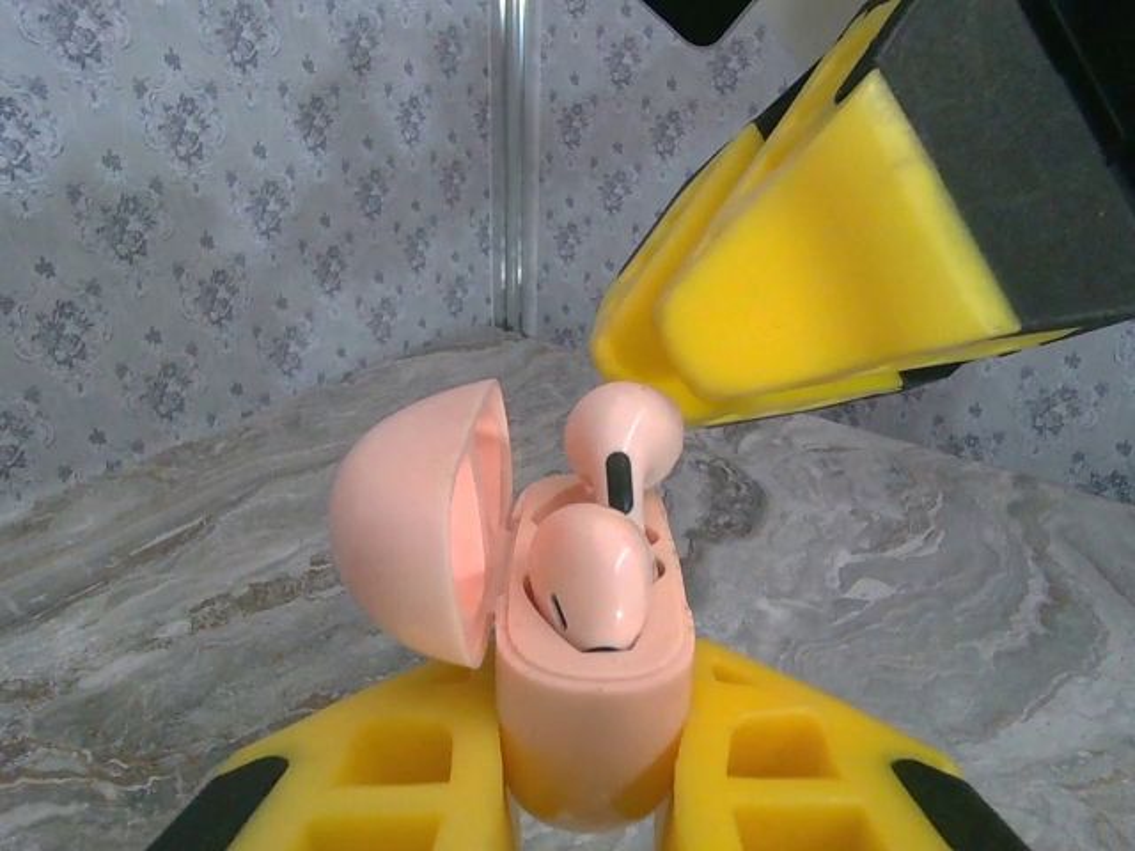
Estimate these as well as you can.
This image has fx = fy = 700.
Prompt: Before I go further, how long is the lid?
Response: About 1.1 inches.

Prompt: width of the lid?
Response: About 0.7 inches.

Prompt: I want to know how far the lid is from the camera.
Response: About 2.7 inches.

